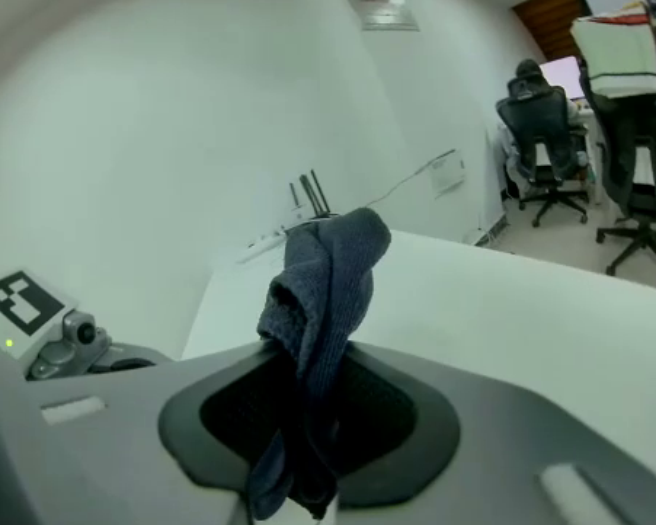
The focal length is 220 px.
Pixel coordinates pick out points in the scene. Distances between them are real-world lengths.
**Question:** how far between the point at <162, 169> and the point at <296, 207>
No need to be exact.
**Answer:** roughly 666 mm

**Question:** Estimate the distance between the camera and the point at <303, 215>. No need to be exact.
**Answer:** roughly 847 mm

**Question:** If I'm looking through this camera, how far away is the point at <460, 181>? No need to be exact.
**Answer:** roughly 1198 mm

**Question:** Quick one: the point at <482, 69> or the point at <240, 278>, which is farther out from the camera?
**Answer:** the point at <482, 69>

